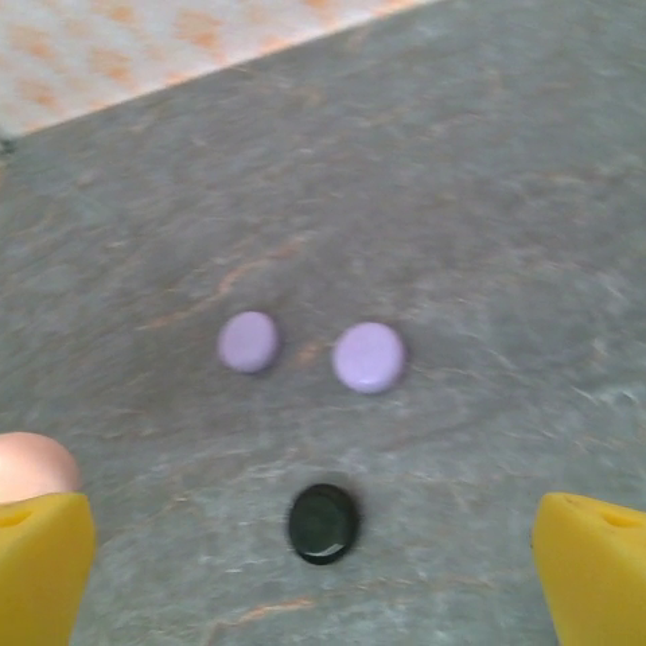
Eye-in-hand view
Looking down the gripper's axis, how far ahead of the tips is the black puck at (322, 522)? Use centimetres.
Still 17.0 cm.
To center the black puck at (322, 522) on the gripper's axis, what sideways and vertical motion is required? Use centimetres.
Shift 0.7 cm right and 18.6 cm down.
